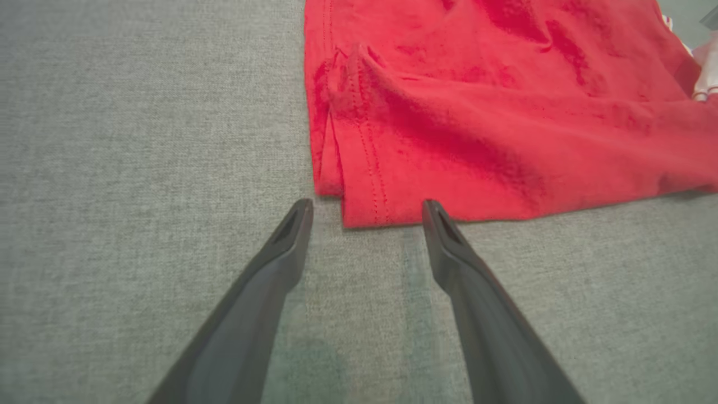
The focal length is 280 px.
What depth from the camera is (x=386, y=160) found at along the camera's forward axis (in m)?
0.123

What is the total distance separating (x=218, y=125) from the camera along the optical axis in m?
0.122

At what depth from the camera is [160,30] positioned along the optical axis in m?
0.142

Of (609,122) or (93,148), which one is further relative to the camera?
(609,122)

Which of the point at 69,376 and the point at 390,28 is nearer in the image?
the point at 69,376

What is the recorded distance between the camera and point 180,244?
10.0 cm

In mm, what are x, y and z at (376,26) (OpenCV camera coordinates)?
(11, -100, 161)

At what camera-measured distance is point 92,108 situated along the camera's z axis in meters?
0.116

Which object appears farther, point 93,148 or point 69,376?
point 93,148

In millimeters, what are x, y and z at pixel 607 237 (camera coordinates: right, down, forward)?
(126, 22, 133)

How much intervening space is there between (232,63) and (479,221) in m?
0.145

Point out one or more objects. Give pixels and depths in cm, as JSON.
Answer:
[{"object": "garment", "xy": [505, 100], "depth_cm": 14.6}]

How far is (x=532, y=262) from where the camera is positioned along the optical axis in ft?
0.395

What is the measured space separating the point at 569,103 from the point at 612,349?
129 mm

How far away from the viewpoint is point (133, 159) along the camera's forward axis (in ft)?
0.359

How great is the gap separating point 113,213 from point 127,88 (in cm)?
6.3

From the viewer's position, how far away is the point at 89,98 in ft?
0.385

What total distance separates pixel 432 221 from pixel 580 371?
93 mm
